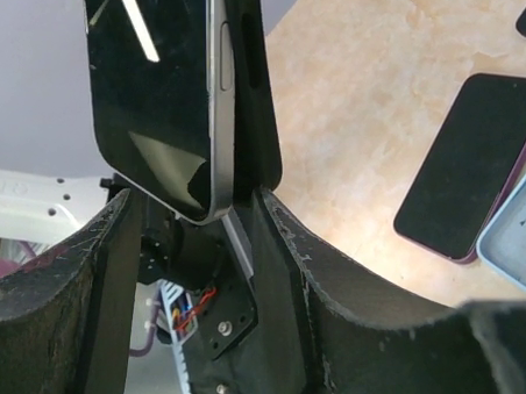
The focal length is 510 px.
Measured sideways from the fingers, the position of the purple-rimmed phone located at <473, 165> is 20.0 cm to the right.
The approach depth from the fingertips to the purple-rimmed phone located at <473, 165> is about 13.7 cm.
